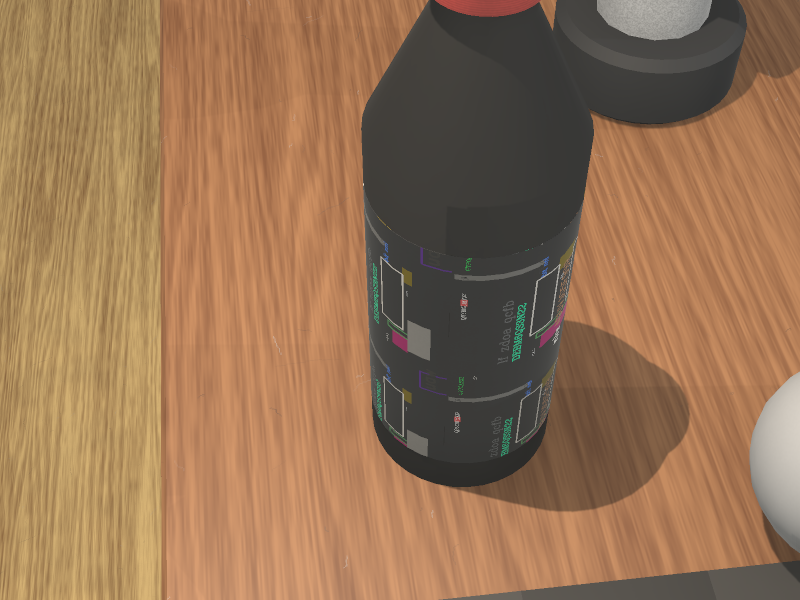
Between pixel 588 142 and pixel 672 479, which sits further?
pixel 672 479

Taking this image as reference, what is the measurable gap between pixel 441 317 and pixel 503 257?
30mm

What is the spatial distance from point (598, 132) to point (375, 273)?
205 millimetres

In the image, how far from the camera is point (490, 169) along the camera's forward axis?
0.280 metres

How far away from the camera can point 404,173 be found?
0.287 meters

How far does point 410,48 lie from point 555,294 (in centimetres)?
8.6

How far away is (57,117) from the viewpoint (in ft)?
6.172

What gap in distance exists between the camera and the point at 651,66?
0.477 m

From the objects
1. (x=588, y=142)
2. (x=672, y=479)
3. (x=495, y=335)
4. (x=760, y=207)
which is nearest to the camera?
(x=588, y=142)

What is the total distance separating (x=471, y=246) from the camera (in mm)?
295

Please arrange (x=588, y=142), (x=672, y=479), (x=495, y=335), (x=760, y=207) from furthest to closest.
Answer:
(x=760, y=207)
(x=672, y=479)
(x=495, y=335)
(x=588, y=142)

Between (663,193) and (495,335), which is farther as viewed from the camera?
(663,193)

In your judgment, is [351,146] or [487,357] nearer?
[487,357]

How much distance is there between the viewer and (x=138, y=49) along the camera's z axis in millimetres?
1997

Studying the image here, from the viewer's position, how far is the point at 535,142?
281 mm

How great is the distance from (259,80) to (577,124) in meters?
0.264

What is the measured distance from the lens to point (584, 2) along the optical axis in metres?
0.503

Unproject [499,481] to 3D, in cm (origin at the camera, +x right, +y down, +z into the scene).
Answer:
(3.3, 6.1, 38.6)

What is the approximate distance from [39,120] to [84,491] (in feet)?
2.378

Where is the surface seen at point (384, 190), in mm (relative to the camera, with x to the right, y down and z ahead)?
(-4, -28, 297)

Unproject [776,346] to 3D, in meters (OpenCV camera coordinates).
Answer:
(0.139, 0.017, 0.423)

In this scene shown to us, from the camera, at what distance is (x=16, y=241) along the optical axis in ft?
5.580

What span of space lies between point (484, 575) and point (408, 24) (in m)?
0.289
